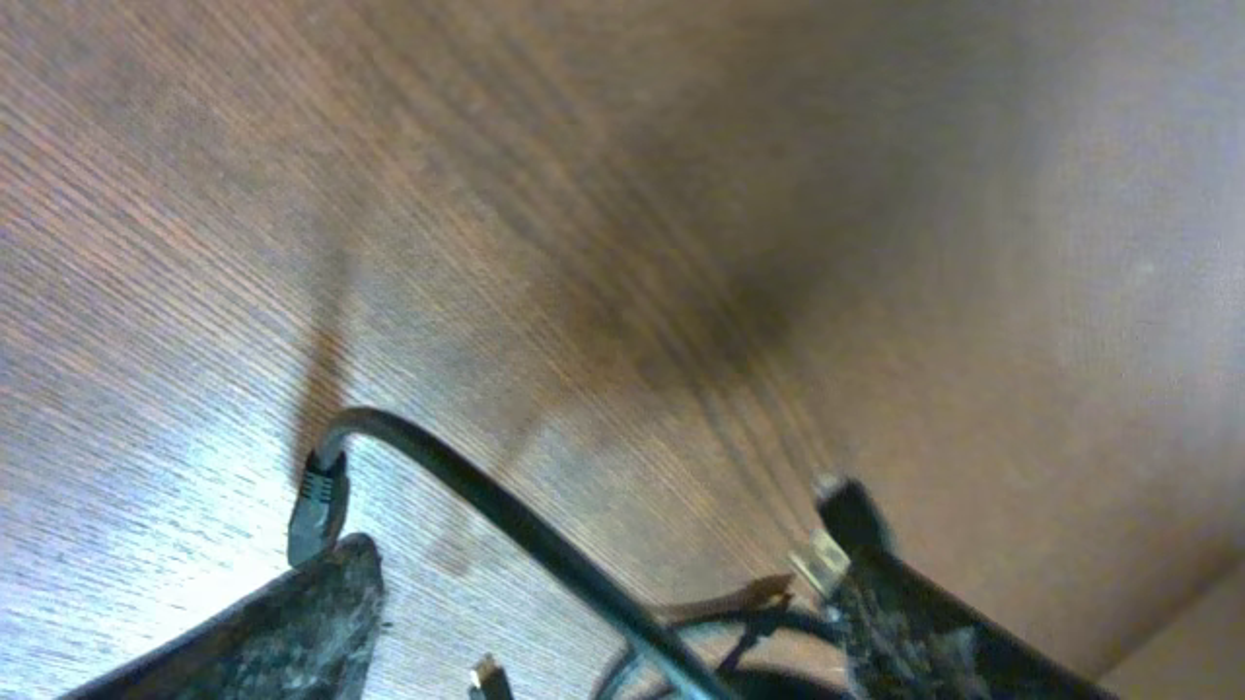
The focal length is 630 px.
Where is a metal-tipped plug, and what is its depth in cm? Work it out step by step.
Position in the image: (318, 518)
Edge pixels: (296, 504), (345, 516)
Span in the image = √((345 − 296)² + (516 − 504)²) = 50 px
Actual span ≈ 1.4 cm
Distance from the camera = focal length × actual span ÷ span in the image = 630 × 1.4 ÷ 50 = 17.6 cm
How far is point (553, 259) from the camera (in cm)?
18.0
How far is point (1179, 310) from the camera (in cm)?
35.1
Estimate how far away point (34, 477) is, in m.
0.154
